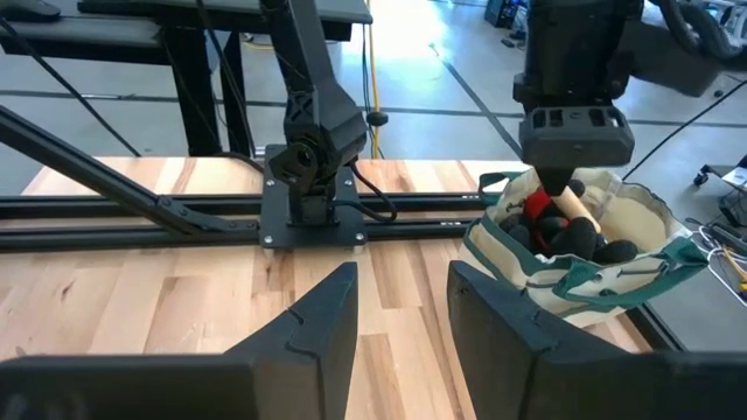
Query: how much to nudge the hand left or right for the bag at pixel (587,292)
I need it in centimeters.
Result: 17.1 to the right
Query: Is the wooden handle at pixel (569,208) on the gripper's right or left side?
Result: right
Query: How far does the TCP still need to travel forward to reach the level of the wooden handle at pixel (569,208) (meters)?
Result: 0.238
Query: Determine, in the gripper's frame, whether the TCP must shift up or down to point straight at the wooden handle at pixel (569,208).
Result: down
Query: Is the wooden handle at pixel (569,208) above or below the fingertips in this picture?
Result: above
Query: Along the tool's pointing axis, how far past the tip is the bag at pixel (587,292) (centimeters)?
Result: 17.7
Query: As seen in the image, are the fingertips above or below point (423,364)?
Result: above
